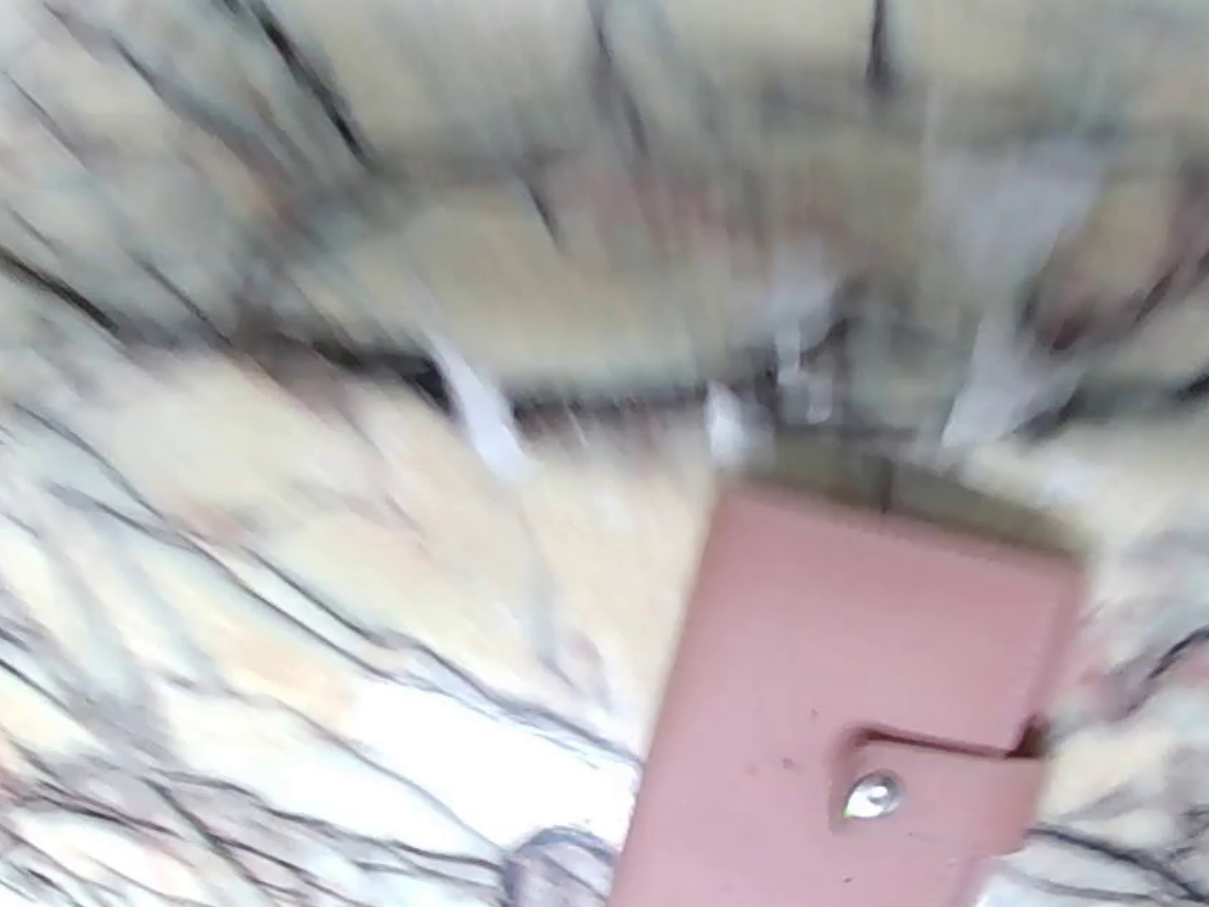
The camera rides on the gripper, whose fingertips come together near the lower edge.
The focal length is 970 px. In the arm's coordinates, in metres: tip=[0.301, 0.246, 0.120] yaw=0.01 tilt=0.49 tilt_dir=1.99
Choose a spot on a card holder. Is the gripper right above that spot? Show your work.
Card holder: pixel (778, 725)
Going straight down, the gripper lands at: (811, 639)
Error right in the image ≈ -0.007 m
Error up in the image ≈ -0.019 m
Image right, in the arm's axes = (cos(yaw), sin(yaw)) = (cos(0.01), sin(0.01)) = (1.000, 0.010)
Image up, in the arm's axes = (-sin(yaw), cos(yaw)) = (-0.010, 1.000)
Move = error right × image right + error up × image up = -0.007 × (1.000, 0.010) + (-0.019) × (-0.010, 1.000) = (-0.007, -0.019) m
Goal = tip + move = (0.301, 0.246) + (-0.007, -0.019) = (0.294, 0.227) m
Distance to move = √((-0.007)² + (-0.019)²) = 0.02025 m
Lined up (within 0.02 m)? 0.02025 ≥ 0.02, so no
